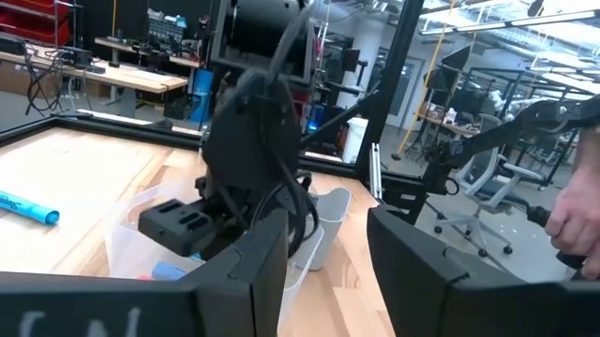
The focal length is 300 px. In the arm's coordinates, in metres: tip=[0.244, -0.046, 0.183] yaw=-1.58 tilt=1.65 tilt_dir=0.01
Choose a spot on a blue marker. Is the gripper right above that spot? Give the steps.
Blue marker: pixel (49, 218)
Going straight down, the gripper lands: below the image
Gap right in the image ≈ -0.278 m
Gap up in the image ≈ 0.232 m
Image right, in the arm's axes = (cos(yaw), sin(yaw)) = (cos(-1.58), sin(-1.58)) = (-0.009, -1.000)
Image up, in the arm's axes = (-sin(yaw), cos(yaw)) = (1.000, -0.009)
Move = gap right * image right + gap up * image up = -0.278 * (-0.009, -1.000) + 0.232 * (1.000, -0.009) = (0.235, 0.276) m
Target = tip + move = (0.244, -0.046) + (0.235, 0.276) = (0.479, 0.230) m
Distance to move = sqrt(0.235^2 + 0.276^2) = 0.362 m
Lined up (within 0.02 m)? 0.362 >= 0.02, so no
